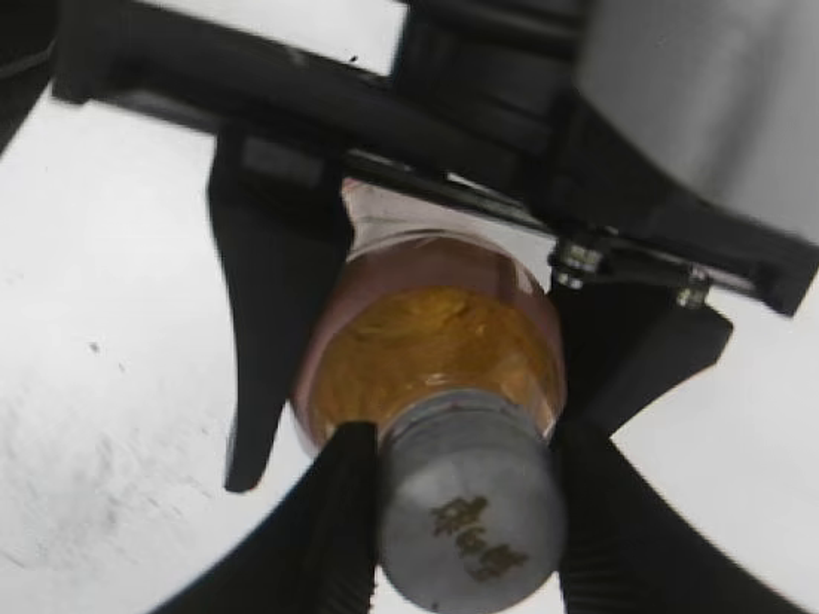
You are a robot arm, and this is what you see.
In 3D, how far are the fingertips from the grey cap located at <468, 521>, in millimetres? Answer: About 22 millimetres.
